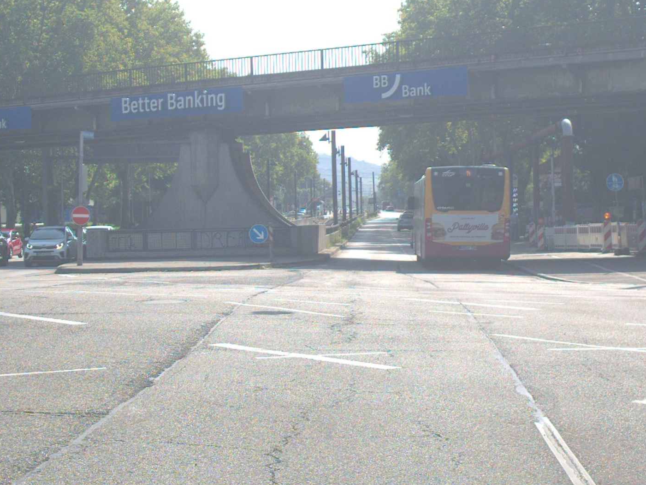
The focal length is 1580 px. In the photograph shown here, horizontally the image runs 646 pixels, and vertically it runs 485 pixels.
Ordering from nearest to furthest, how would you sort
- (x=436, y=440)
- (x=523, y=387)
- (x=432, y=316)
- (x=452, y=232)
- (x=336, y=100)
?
(x=436, y=440)
(x=523, y=387)
(x=432, y=316)
(x=452, y=232)
(x=336, y=100)

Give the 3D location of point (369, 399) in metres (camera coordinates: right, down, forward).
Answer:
(0.37, 1.24, 12.55)

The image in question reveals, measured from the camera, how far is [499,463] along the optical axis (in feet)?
31.5

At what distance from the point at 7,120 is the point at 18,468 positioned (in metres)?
57.5

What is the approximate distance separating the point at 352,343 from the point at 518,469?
774 cm

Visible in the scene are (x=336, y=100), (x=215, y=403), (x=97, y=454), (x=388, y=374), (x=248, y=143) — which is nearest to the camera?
(x=97, y=454)

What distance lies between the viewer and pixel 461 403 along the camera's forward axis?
12.4 metres

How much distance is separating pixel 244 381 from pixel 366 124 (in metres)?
51.8

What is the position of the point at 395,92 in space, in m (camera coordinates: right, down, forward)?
(2.45, -5.01, 53.42)

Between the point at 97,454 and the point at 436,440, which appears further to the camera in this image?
the point at 436,440

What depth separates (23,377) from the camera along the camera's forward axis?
46.0 ft

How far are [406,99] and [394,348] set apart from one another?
38963mm

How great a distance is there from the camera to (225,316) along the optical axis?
66.0ft

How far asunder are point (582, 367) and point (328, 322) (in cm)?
527

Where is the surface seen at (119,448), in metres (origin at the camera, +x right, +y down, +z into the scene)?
(-1.30, 1.31, 10.11)

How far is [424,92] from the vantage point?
172 feet

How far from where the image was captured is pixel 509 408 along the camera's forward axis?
39.6 feet

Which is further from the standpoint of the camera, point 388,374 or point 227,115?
point 227,115

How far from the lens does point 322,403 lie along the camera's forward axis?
12.3 m

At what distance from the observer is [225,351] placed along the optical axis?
16031 mm

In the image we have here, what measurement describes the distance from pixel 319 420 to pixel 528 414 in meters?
1.61

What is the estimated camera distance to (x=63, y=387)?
13.3 m
